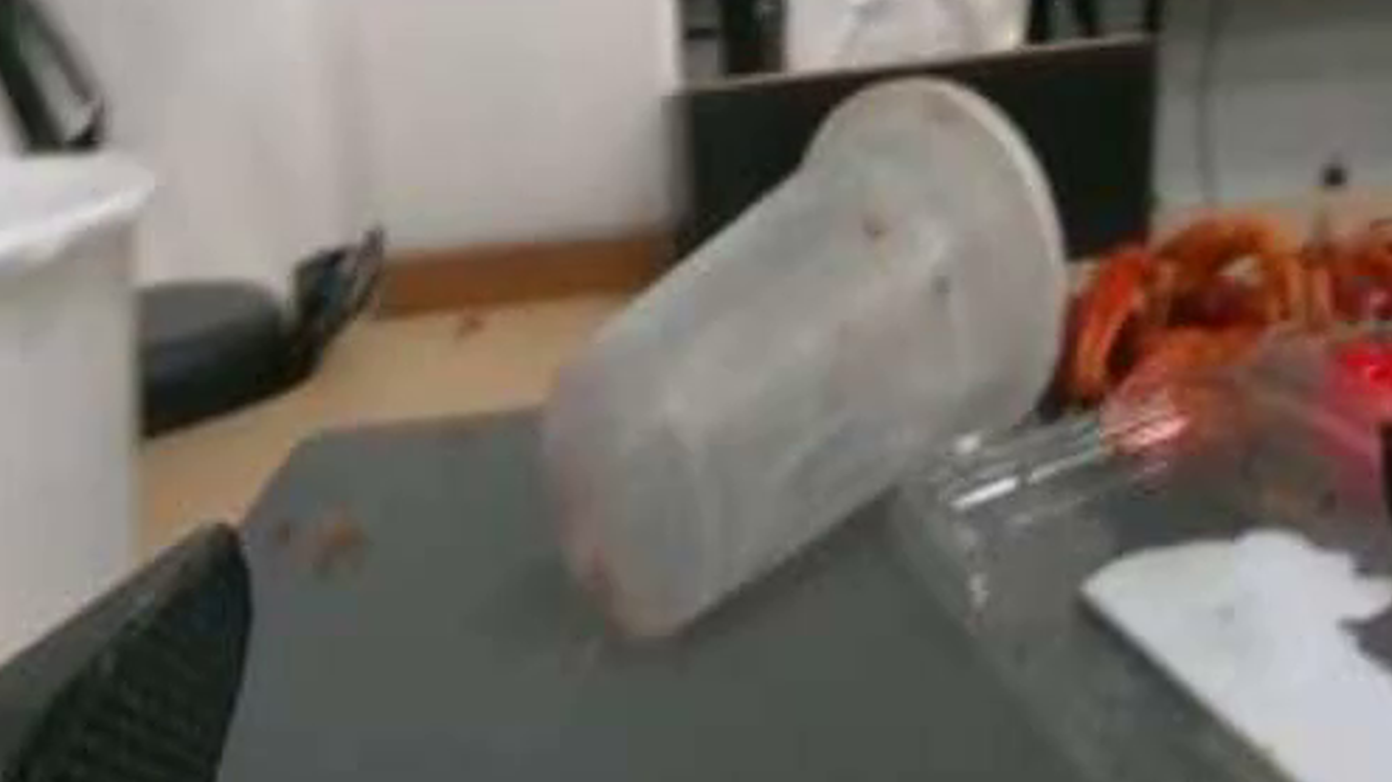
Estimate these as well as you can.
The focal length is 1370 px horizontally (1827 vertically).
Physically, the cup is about 6.2 inches in length.
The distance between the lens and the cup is 13.4 inches.
